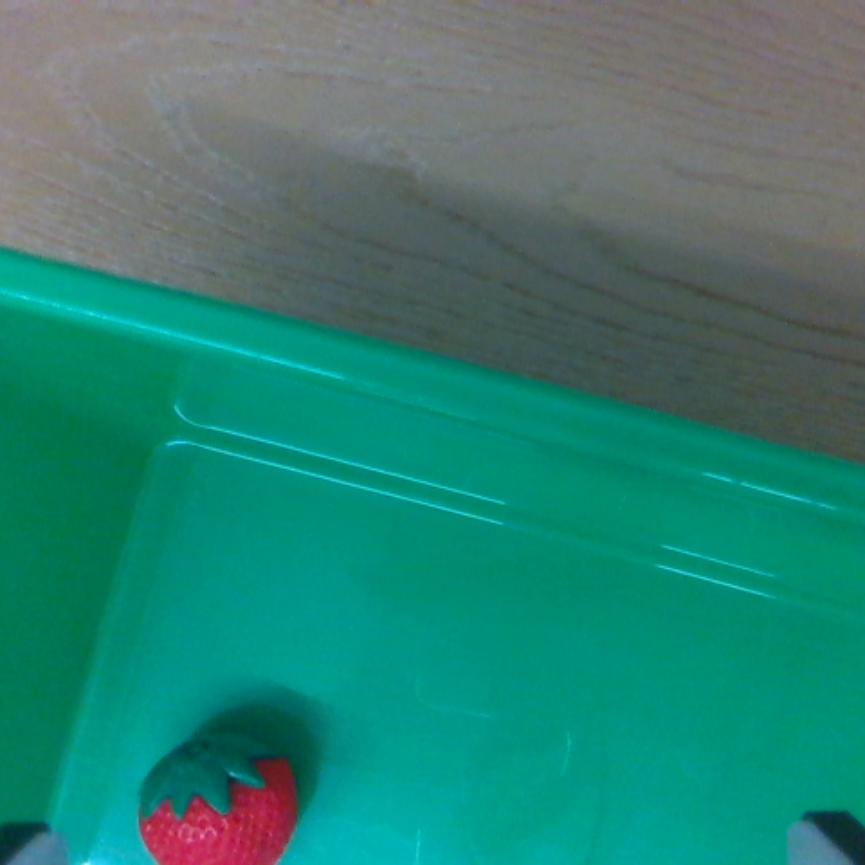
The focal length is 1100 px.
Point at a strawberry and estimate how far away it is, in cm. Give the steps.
Location: (218, 797)
Opposite edges: (141, 792), (294, 792)
Apparent size = 294 - 141 = 153 px
Physical size ≈ 4.4 cm
Distance = focal length × physical size / apparent size = 1100 × 4.4 / 153 = 31.6 cm
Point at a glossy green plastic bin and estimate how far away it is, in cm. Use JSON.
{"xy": [539, 622], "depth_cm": 35.1}
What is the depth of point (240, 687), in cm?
35.5
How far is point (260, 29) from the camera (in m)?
0.366
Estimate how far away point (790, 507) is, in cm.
22.9
